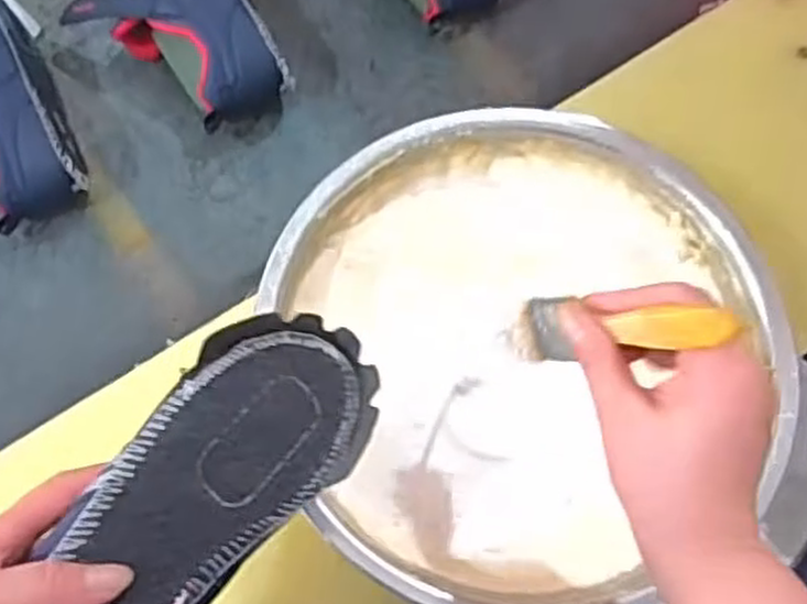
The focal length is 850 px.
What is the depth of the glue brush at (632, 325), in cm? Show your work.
Edges: (528, 328), (741, 328)
Physical size across the view ≈ 10.3 cm
Size in the image = 741 − 528 = 213 px
Depth = focal length × physical size ÷ size in the image = 850 × 10.3 ÷ 213 = 41.1 cm
